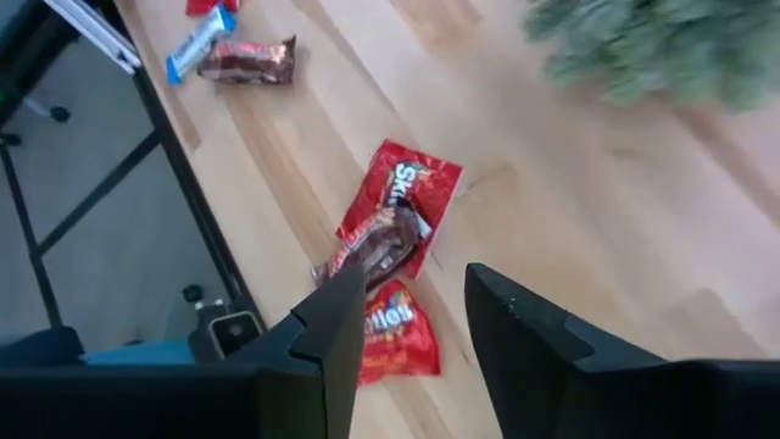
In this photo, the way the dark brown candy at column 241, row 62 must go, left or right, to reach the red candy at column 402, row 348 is right.
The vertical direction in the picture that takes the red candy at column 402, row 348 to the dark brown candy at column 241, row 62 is up.
